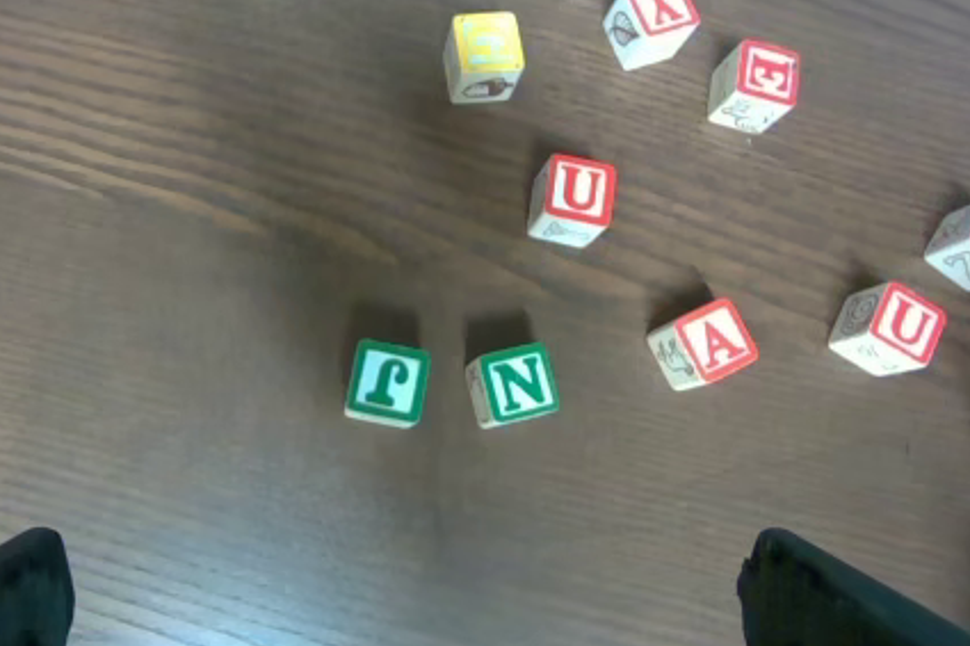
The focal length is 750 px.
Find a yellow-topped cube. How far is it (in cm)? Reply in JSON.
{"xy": [482, 55], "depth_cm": 34.6}
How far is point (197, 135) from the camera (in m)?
0.354
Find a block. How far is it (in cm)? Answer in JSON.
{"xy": [888, 323], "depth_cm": 33.2}
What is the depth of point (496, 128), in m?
0.370
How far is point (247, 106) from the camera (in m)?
0.360
